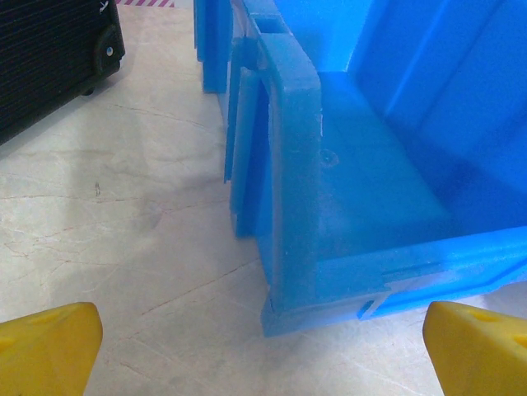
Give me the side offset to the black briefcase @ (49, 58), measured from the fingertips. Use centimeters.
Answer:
Just about 12.4 centimeters to the left.
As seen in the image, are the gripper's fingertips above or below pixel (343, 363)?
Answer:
The gripper's fingertips appear above pixel (343, 363) in the image.
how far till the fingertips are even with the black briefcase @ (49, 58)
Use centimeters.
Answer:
13.8 centimeters ahead.
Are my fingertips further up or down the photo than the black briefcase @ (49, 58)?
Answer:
The fingertips are further down in the photo.
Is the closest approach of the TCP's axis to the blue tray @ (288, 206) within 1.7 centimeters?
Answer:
No
